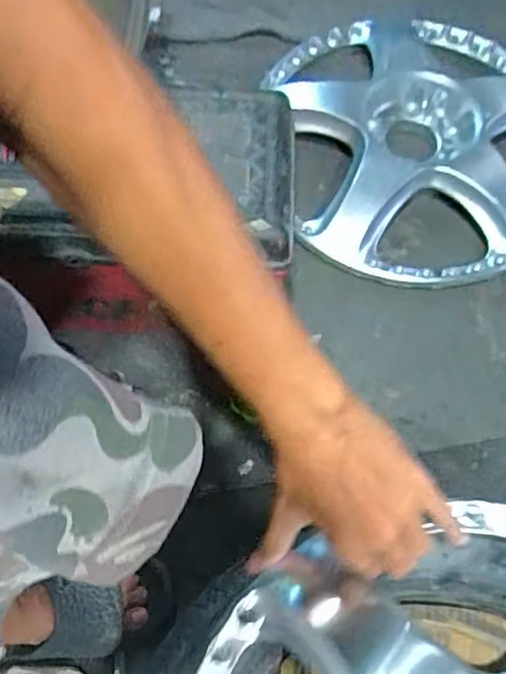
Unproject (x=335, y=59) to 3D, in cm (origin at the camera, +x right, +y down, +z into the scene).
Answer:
(11.0, -38.2, 102.6)

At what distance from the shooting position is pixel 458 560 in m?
0.513

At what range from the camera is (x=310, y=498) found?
390mm

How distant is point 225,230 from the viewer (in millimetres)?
316

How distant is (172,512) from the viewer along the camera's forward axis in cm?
20.0

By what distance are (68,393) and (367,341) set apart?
2.075ft

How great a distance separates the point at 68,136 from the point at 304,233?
0.606 metres

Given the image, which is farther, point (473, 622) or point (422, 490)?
point (473, 622)

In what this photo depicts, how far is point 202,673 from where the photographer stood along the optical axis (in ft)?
1.274

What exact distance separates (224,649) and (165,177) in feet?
1.011

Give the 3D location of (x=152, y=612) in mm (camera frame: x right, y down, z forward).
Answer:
(-102, 283, 579)

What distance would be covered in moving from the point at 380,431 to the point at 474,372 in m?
0.440

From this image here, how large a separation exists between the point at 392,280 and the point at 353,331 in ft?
0.305

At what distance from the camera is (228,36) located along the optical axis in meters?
1.087

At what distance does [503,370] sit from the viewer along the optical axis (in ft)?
2.606

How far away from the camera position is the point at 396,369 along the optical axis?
30.62 inches

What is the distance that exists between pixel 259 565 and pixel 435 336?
0.461 meters

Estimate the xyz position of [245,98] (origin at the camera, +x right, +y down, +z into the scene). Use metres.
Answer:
(-0.014, -0.226, 0.688)

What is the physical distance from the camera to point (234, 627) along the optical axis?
0.406 meters
